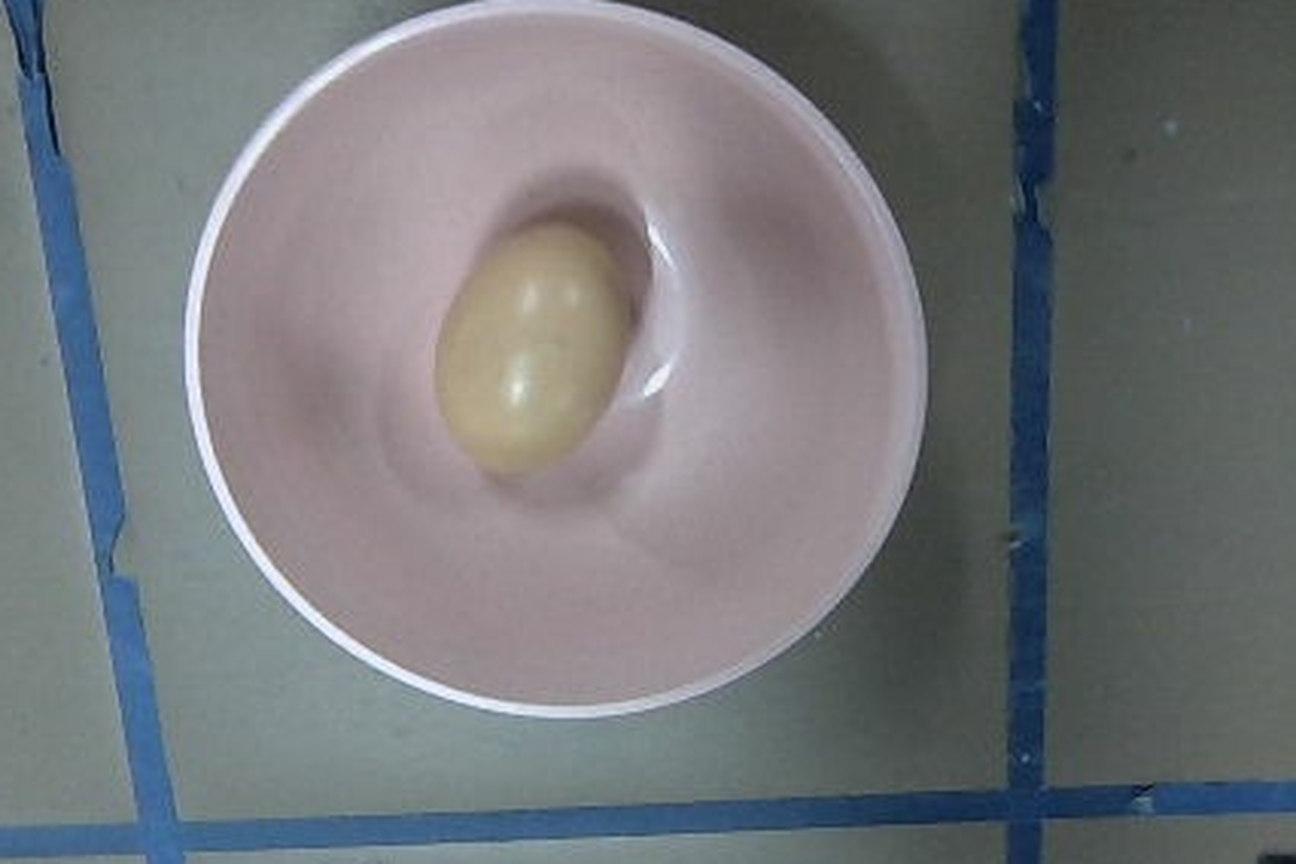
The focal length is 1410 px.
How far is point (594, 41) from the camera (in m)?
0.282
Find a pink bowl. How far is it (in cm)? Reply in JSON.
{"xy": [628, 576], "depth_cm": 33.5}
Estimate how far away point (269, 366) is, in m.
0.308
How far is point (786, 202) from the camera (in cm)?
31.2
